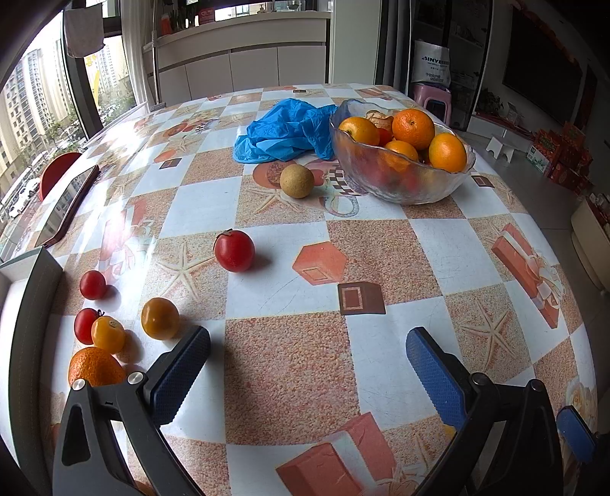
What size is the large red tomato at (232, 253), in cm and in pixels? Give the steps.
Physical span ≈ 2.4 cm
Endpoints: (230, 271), (237, 230)
Apparent span = √((237 - 230)² + (271 - 230)²) = 42 px
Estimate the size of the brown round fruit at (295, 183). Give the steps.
Physical span ≈ 2.5 cm
Endpoints: (289, 196), (304, 166)
Apparent span = √((304 - 289)² + (196 - 166)²) = 34 px
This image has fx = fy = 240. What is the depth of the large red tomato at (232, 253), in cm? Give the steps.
Depth = focal length · physical span / apparent span = 240 · 2.4 / 42 = 13.7 cm
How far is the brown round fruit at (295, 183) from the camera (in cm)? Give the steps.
Depth = focal length · physical span / apparent span = 240 · 2.5 / 34 = 17.6 cm
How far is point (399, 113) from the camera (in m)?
0.165
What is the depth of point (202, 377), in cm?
10.0
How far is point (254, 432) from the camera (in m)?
0.085
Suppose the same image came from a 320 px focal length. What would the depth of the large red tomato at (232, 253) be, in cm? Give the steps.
Depth = focal length · physical span / apparent span = 320 · 2.4 / 42 = 18.3 cm
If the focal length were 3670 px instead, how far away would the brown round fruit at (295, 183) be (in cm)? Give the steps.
Depth = focal length · physical span / apparent span = 3670 · 2.5 / 34 = 269.9 cm
